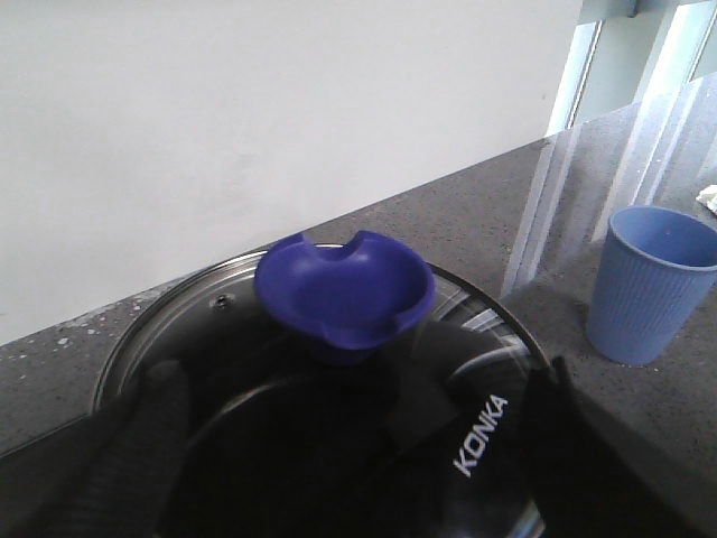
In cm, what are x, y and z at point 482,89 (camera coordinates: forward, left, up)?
(64.5, -14.4, 18.1)

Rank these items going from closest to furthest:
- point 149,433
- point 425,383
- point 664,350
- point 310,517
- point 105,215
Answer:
point 149,433 < point 310,517 < point 425,383 < point 105,215 < point 664,350

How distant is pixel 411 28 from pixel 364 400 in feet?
1.387

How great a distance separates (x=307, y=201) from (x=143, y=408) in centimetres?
46.5

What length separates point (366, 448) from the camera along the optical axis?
0.185m

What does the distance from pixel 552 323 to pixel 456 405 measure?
11.65 inches

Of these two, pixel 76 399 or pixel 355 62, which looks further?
pixel 355 62

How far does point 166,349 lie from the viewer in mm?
220

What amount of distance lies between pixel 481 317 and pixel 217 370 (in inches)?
4.44

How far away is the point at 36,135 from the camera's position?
35.3cm

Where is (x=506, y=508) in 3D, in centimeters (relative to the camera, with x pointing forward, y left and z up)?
(16.8, -4.5, -8.0)

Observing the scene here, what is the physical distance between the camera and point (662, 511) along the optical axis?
6.5 cm

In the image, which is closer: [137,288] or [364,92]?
[137,288]

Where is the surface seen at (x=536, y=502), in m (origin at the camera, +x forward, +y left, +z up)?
(0.086, -0.027, -0.040)

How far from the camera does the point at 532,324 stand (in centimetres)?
46.1

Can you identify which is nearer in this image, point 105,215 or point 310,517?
point 310,517

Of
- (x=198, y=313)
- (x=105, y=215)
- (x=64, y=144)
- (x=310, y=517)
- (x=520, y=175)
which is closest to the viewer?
(x=310, y=517)

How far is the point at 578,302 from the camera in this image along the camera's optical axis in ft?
1.598

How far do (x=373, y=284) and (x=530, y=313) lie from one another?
30.9 cm

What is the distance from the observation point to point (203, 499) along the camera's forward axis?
0.590ft

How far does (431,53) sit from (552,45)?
22.8cm

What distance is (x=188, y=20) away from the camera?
1.267ft

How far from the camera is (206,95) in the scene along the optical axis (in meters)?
0.420
